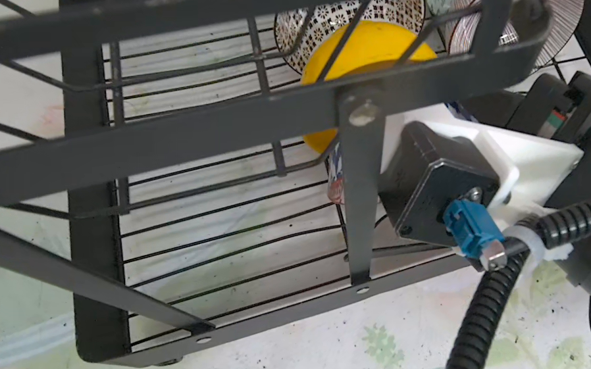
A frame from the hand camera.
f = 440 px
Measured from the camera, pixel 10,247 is 139 millimeters away.
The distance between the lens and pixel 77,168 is 117 millimeters.
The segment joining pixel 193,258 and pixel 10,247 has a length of 219 millimeters.
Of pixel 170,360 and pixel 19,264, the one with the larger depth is pixel 170,360.
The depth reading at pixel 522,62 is 108 millimeters.
